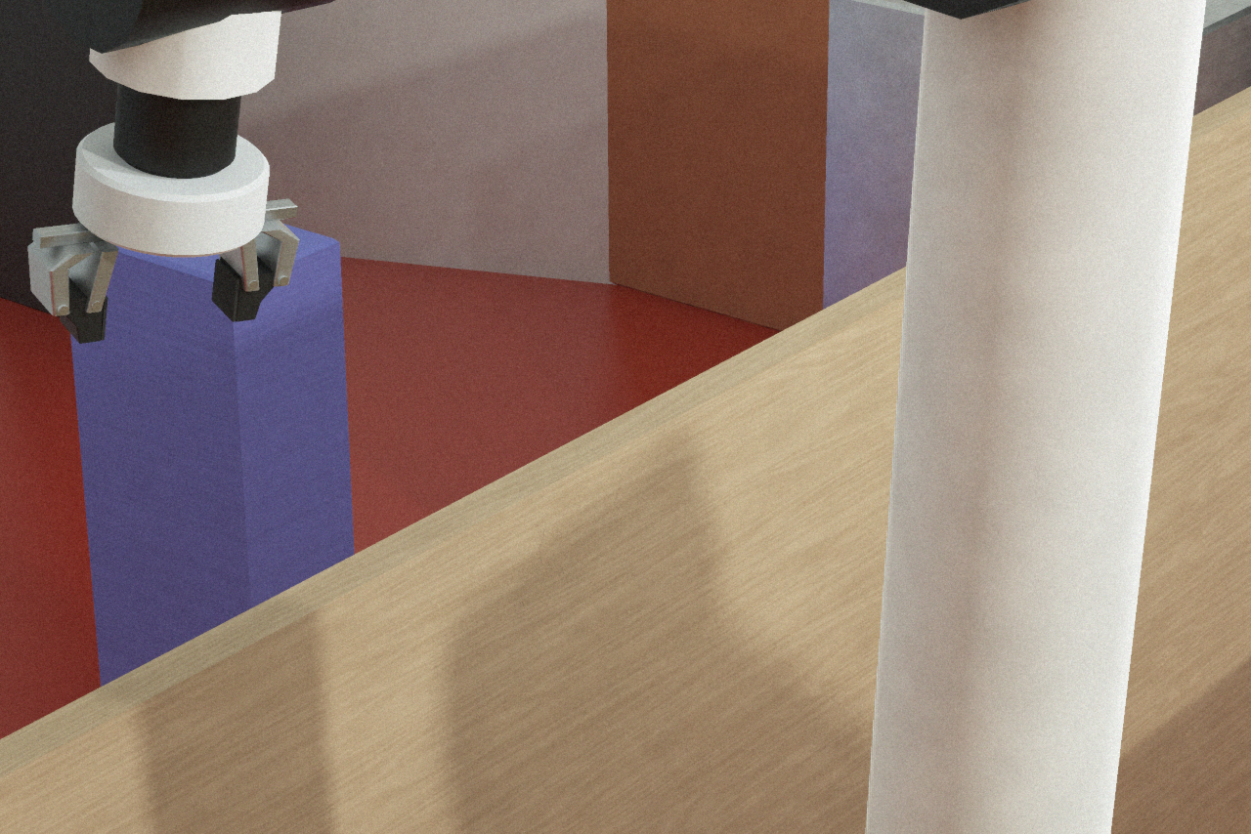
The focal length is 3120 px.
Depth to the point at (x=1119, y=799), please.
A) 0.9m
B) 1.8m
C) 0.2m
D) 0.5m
B
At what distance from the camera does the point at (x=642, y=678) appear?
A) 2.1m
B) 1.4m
B
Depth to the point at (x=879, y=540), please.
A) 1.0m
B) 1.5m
B
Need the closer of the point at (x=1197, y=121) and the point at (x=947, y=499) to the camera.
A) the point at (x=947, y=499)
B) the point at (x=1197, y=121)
A
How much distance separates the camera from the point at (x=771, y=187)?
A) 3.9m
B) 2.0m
A
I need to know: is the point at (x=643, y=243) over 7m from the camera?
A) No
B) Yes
A
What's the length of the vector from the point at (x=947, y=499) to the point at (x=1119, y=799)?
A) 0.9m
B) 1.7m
A
